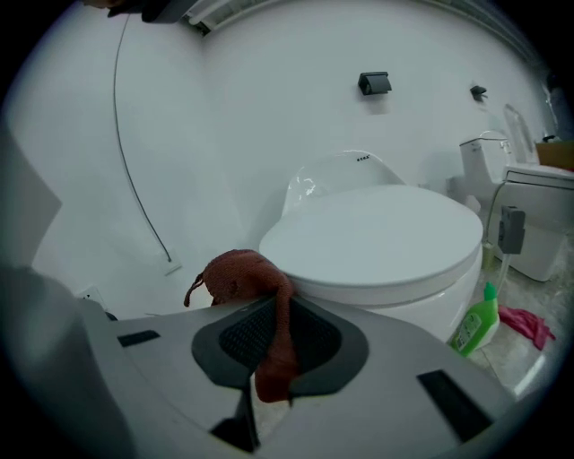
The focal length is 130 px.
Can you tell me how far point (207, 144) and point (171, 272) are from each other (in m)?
0.79

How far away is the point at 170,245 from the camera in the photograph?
1.488ft

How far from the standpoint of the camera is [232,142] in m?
0.82

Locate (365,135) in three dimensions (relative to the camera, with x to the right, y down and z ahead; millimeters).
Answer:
(452, -533, 628)

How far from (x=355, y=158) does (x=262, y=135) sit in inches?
24.67

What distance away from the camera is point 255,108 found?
71.5 centimetres

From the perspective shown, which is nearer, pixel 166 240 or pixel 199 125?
pixel 166 240

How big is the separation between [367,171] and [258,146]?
0.69m

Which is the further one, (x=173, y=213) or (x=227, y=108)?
(x=227, y=108)

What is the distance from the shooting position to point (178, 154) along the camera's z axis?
0.52 m

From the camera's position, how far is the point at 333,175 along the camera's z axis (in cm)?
47.2

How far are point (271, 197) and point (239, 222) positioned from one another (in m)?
0.31

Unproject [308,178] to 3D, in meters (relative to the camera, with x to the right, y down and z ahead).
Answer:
(0.083, -0.189, 0.499)

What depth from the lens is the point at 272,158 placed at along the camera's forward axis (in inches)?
31.58

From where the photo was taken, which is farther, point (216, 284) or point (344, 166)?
point (344, 166)

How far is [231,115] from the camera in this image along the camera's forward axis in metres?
0.76

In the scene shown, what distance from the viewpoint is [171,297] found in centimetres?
39.6

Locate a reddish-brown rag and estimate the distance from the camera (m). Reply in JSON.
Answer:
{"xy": [239, 276], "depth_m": 0.099}

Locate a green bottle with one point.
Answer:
(473, 322)

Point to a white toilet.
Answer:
(378, 241)
